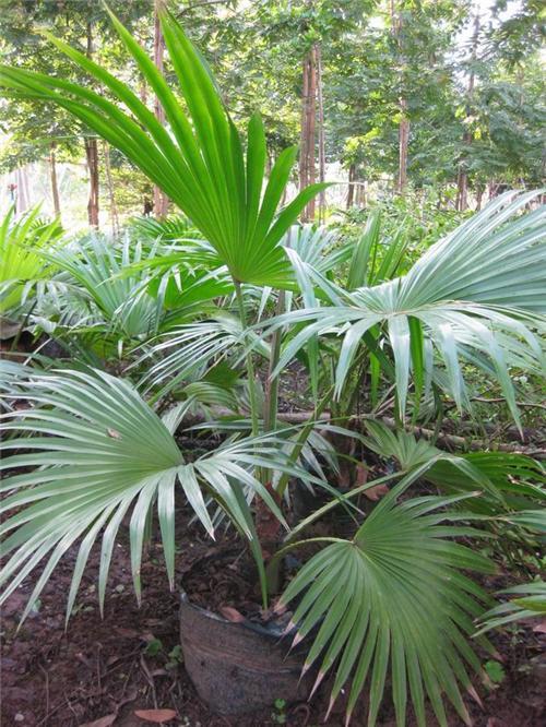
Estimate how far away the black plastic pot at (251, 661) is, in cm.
114.5
